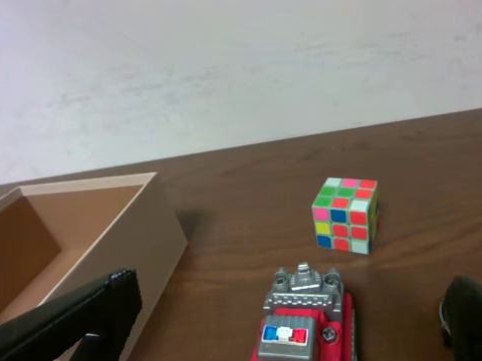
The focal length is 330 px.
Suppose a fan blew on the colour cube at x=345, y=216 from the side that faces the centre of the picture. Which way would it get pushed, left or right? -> right
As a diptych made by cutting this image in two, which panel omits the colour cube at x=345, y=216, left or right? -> left
